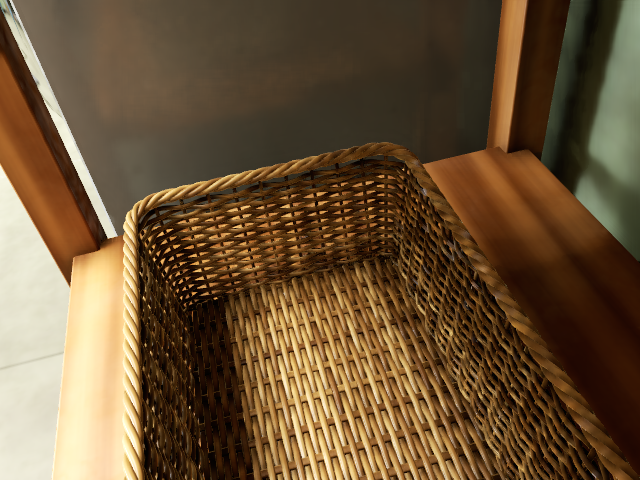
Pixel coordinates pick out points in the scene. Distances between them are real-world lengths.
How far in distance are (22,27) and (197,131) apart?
21.7cm

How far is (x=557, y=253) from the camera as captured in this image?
56.7 cm

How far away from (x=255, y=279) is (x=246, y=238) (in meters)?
0.048

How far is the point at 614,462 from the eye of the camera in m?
0.284

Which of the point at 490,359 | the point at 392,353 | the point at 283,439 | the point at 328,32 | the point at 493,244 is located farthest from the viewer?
the point at 328,32

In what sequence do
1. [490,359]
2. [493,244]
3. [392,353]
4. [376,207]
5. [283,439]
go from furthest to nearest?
[493,244], [376,207], [392,353], [283,439], [490,359]

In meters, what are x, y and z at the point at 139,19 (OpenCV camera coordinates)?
(-0.195, -0.238, 0.630)

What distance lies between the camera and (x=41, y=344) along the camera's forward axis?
2.969 ft

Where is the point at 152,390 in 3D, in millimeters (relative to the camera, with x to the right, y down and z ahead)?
(-107, 96, 373)

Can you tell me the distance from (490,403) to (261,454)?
0.568ft

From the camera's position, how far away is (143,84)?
2.220 ft

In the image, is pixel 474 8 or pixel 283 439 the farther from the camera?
pixel 474 8

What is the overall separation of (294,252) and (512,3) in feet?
1.126

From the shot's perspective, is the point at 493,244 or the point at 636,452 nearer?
the point at 636,452

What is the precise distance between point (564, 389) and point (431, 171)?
0.403 m

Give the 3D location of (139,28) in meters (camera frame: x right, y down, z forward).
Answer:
(-0.197, -0.230, 0.636)

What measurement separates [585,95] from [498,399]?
43.1 centimetres

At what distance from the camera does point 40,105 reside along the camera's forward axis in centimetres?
55.2

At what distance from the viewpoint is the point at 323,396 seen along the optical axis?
0.466m

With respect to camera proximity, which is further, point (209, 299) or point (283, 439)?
point (209, 299)

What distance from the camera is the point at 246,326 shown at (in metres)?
0.531

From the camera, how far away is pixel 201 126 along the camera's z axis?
0.729 m

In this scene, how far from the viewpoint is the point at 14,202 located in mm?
1197
